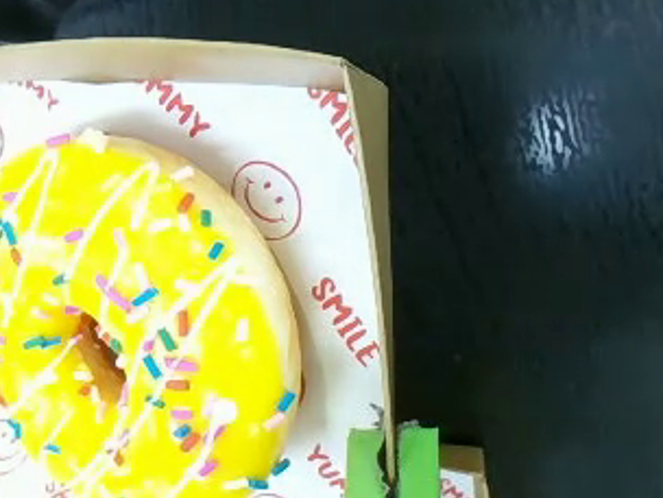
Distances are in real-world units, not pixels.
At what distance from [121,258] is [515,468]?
0.158 m

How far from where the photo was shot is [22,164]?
154 millimetres

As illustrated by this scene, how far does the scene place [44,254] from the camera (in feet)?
0.507

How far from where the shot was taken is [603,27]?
201mm

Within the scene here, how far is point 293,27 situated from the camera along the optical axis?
23.4cm

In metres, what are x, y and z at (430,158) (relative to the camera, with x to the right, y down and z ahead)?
(0.029, -0.027, 0.229)

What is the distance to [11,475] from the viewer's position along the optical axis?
192 mm

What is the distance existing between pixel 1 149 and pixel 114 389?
60 mm

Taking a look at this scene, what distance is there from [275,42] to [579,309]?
0.400ft

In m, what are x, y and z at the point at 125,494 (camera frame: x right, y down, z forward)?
(-0.046, 0.053, 0.164)

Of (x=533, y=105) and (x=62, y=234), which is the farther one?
(x=533, y=105)

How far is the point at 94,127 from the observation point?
0.523ft

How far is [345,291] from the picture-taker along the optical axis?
6.00 inches

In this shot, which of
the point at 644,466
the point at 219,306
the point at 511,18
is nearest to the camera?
the point at 219,306

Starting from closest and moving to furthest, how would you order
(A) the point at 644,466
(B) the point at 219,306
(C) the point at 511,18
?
1. (B) the point at 219,306
2. (C) the point at 511,18
3. (A) the point at 644,466

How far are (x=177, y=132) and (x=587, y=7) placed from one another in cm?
11.8

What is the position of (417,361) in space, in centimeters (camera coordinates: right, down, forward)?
(2.7, 3.6, 25.0)

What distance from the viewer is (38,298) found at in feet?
0.520

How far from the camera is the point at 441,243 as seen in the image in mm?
236

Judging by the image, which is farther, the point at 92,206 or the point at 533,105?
the point at 533,105

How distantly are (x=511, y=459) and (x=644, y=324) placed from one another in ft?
0.211

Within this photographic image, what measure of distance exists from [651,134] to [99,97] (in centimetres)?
14.4

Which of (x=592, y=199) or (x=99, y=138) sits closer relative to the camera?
(x=99, y=138)
